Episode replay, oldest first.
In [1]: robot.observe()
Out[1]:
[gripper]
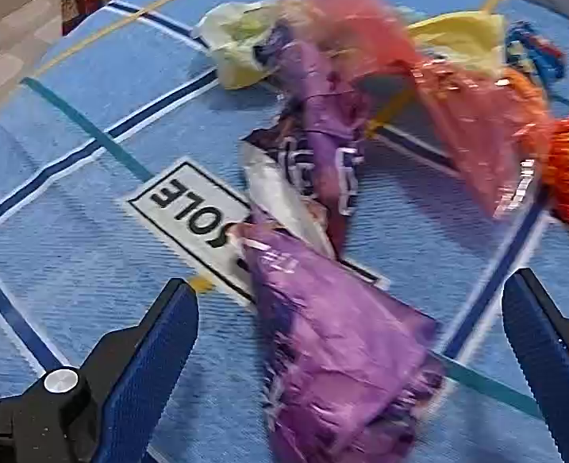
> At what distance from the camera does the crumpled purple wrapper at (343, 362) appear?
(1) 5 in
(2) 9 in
1
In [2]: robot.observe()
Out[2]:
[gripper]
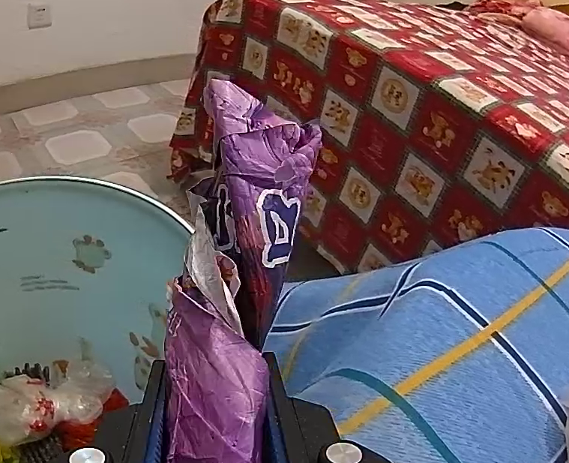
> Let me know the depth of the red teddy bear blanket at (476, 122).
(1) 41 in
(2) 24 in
2
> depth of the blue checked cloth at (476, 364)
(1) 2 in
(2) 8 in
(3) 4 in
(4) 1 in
2
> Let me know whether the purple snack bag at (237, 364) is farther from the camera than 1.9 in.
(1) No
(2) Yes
2
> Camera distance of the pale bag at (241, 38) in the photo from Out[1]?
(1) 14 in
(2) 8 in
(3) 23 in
2
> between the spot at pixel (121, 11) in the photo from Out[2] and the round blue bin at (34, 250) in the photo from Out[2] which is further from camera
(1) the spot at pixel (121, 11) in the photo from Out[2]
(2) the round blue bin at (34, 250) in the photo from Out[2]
1
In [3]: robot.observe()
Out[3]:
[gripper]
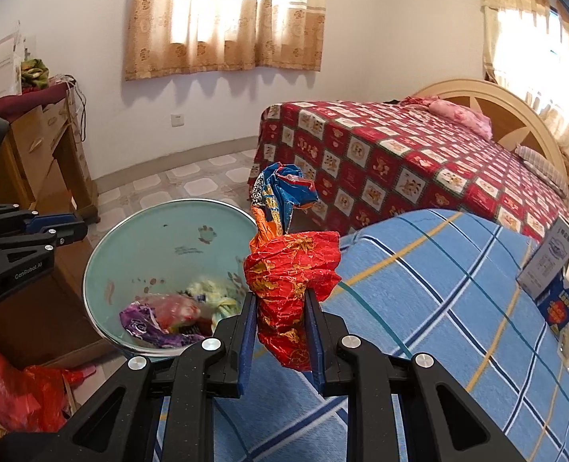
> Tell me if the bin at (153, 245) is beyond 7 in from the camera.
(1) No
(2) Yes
2
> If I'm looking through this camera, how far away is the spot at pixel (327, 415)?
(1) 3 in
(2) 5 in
2
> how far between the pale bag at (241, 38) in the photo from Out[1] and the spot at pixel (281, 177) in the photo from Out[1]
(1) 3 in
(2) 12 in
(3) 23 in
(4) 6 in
1
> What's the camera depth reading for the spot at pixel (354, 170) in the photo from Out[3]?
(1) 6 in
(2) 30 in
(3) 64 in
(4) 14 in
2
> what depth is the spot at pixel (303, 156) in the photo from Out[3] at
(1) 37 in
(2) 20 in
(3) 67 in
1
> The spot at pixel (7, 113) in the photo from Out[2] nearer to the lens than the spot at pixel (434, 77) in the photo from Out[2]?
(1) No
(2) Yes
1
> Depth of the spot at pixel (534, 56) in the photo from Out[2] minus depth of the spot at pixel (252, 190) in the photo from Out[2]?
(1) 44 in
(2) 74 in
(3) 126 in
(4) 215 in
1
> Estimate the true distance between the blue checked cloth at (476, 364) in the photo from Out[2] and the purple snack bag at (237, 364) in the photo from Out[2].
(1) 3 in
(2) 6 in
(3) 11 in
2
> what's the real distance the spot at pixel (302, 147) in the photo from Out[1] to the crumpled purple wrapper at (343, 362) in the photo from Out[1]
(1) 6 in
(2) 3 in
2
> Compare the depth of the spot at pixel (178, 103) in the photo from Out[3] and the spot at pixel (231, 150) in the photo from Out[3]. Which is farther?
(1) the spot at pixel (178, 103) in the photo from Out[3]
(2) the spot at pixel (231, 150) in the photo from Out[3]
2
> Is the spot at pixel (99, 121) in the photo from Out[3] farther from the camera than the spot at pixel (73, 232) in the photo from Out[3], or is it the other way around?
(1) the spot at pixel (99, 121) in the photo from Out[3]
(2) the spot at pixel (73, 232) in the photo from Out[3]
1
